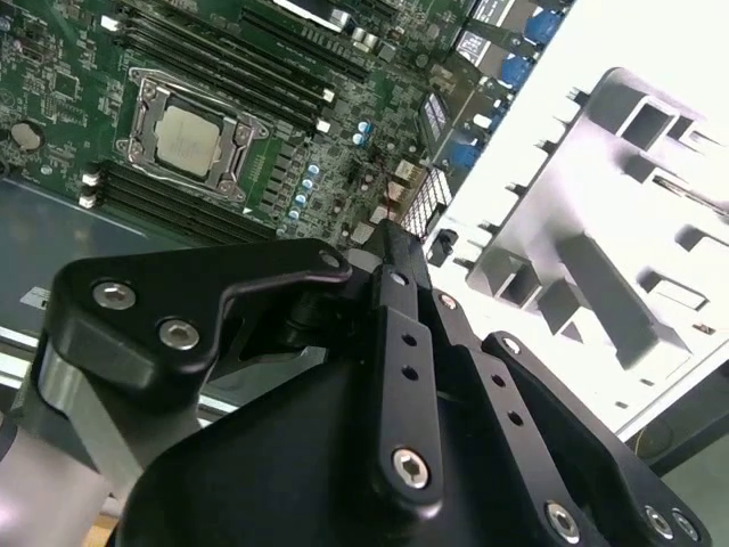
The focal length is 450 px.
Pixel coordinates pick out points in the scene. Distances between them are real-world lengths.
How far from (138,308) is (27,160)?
36.7cm

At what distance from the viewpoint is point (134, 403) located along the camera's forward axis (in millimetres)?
71

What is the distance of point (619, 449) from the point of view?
0.094 metres

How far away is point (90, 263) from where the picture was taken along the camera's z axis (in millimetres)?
78

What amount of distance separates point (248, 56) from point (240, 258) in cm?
25.3

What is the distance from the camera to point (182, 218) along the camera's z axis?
0.369 m

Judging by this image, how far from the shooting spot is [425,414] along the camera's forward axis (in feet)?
0.251

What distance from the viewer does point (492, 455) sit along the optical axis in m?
0.078

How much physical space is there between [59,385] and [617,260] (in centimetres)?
41.8

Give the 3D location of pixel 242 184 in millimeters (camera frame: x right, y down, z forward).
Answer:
(-95, -68, 354)

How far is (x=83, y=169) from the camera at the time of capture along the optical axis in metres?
0.351

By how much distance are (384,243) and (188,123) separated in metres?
0.238

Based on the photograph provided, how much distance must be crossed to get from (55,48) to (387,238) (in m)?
0.303

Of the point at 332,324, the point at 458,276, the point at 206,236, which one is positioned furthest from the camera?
the point at 458,276

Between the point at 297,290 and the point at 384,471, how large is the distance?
5.3cm

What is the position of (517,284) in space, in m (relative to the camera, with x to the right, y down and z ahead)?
(0.132, 0.012, 0.385)

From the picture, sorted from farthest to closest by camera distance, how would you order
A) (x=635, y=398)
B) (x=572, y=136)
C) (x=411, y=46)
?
1. (x=635, y=398)
2. (x=572, y=136)
3. (x=411, y=46)

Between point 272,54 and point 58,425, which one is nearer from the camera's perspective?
point 58,425

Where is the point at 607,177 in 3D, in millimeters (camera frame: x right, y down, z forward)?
(193, -73, 353)

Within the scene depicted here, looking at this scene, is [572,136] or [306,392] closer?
[306,392]

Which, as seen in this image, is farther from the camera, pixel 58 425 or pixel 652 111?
pixel 652 111

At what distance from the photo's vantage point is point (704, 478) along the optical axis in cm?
171.4

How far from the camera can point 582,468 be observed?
9.6cm
